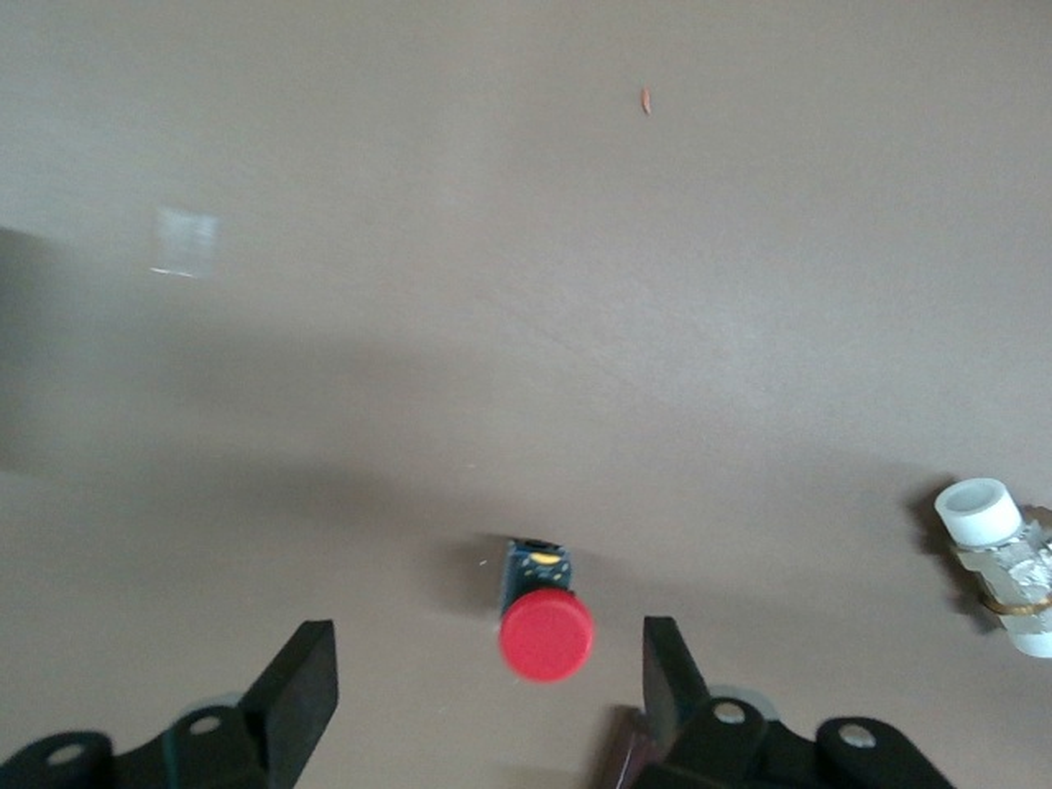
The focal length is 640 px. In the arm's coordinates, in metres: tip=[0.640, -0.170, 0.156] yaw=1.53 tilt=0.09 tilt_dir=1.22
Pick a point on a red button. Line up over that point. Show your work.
Red button: pixel (543, 632)
Going straight down, the gripper lands at: (482, 489)
Offset right in the image ≈ 0.022 m
Offset up in the image ≈ -0.038 m
Image right, in the arm's axes = (cos(yaw), sin(yaw)) = (cos(1.53), sin(1.53)) = (0.041, 0.999)
Image up, in the arm's axes = (-sin(yaw), cos(yaw)) = (-0.999, 0.041)
Move = offset right × image right + offset up × image up = 0.022 × (0.041, 0.999) + (-0.038) × (-0.999, 0.041) = (0.039, 0.020) m
New position = tip + move = (0.640, -0.170) + (0.039, 0.020) = (0.679, -0.150) m
Distance to move = √(0.039² + 0.020²) = 0.044 m
Already lined up (within 0.02 m)? 0.044 ≥ 0.02, so no
